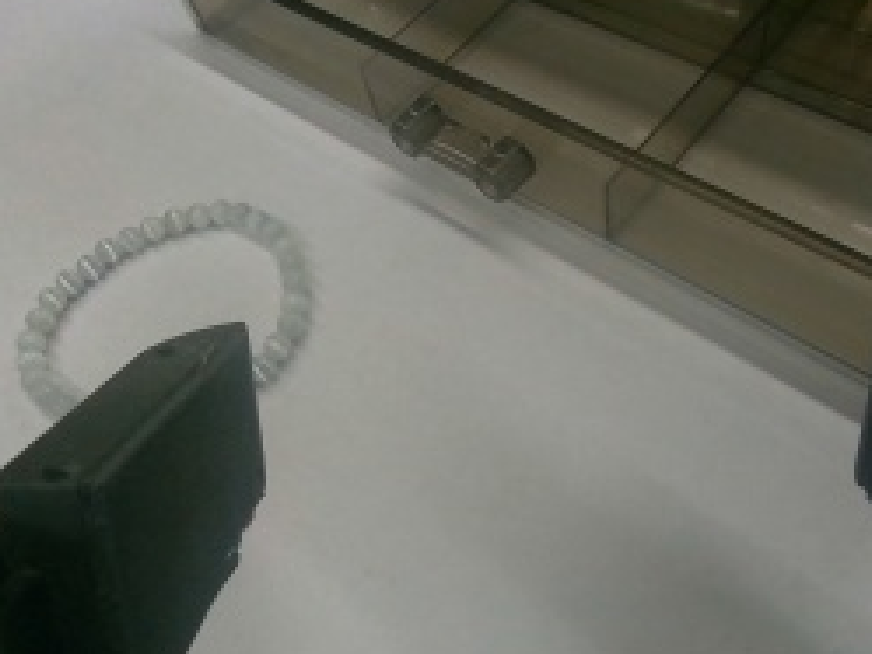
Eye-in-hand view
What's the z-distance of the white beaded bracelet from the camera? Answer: From the viewpoint of this photo, the white beaded bracelet is 166 mm away.
